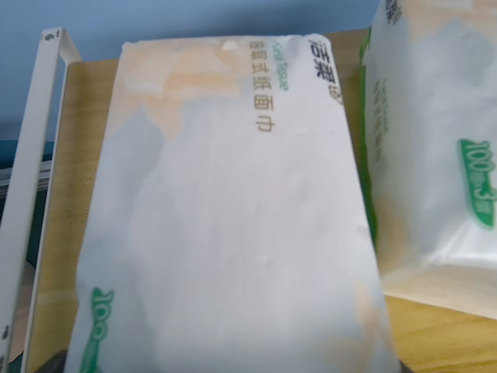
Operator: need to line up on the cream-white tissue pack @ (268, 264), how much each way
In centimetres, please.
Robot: right by 1.1 centimeters, up by 3.7 centimeters
